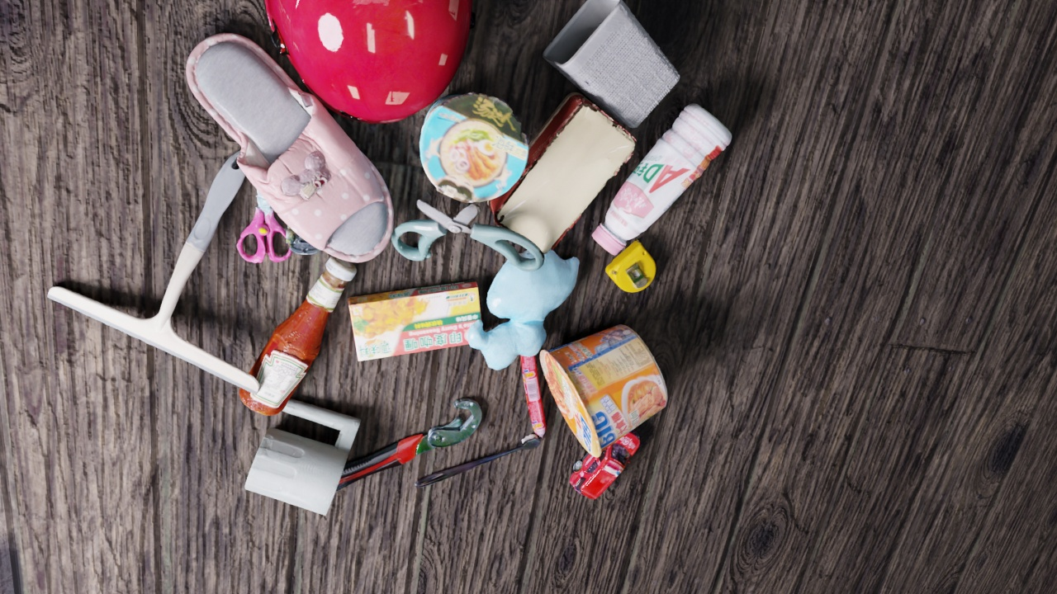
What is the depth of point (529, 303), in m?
0.91
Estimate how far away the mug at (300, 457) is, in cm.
93.5
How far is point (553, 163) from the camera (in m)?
0.81
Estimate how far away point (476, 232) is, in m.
0.84
